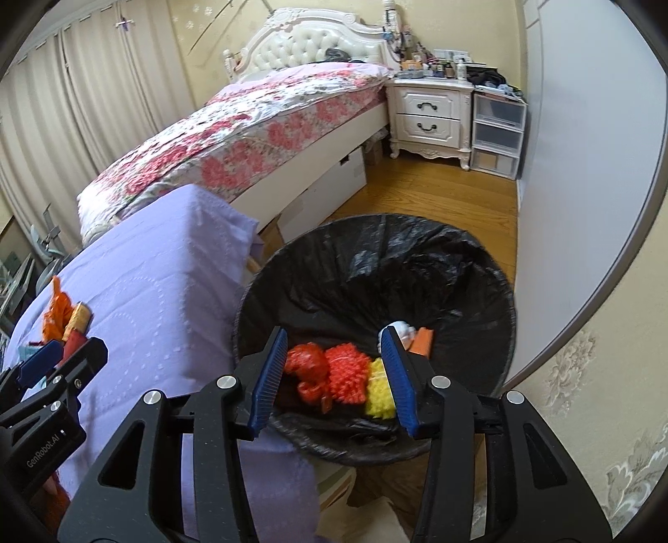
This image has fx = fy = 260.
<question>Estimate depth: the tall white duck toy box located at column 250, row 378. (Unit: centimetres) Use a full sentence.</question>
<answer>I don't see any tall white duck toy box in this image.</answer>
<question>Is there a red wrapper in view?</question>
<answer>yes</answer>
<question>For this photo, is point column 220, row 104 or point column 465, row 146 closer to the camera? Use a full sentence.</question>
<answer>Out of point column 220, row 104 and point column 465, row 146, closest to the camera is point column 465, row 146.</answer>
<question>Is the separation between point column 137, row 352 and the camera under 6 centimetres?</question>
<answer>no</answer>
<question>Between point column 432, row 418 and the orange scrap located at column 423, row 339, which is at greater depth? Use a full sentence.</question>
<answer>As for point column 432, row 418 and the orange scrap located at column 423, row 339, the farther away is the orange scrap located at column 423, row 339.</answer>
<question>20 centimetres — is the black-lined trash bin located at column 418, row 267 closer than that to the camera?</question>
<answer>no</answer>
